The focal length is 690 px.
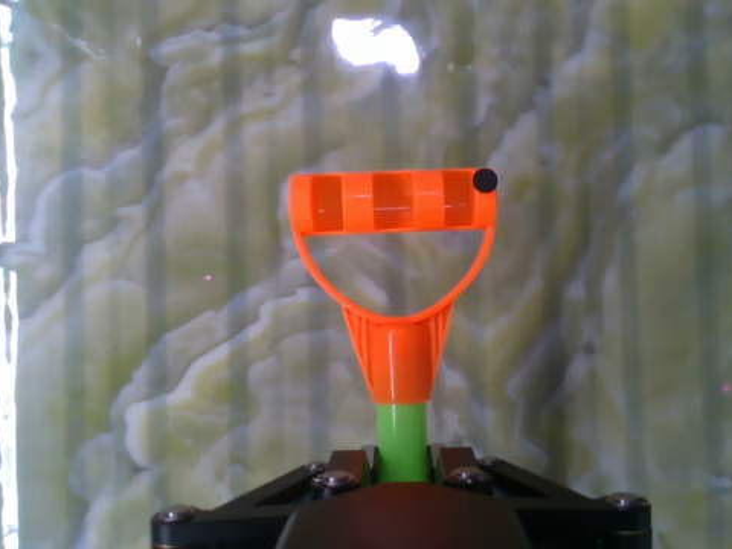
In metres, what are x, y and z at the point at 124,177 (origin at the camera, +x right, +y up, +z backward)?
(-0.121, 0.049, -0.356)

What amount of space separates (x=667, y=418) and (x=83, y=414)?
0.960 feet

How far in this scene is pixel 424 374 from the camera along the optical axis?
15.8 cm

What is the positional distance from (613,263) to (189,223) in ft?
0.709

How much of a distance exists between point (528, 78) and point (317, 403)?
0.197m

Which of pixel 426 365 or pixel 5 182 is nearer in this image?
pixel 426 365

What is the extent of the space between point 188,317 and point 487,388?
15.4 centimetres

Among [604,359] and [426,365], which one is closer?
[426,365]

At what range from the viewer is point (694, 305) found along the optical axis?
1.126 feet

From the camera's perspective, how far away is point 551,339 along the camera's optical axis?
346mm

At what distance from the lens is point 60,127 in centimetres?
35.7

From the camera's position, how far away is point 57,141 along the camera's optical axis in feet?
1.172

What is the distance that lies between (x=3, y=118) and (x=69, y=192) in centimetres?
5.0

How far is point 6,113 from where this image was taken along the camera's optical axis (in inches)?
14.11

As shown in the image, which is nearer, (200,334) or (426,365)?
(426,365)

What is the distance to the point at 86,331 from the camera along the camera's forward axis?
35.5 cm

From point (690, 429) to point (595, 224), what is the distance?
114mm

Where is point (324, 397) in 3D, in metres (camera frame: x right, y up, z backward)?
(-0.021, -0.062, -0.349)

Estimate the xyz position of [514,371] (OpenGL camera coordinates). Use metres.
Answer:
(0.075, -0.049, -0.346)

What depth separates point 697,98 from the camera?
0.346m

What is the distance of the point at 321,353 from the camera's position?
1.147 feet
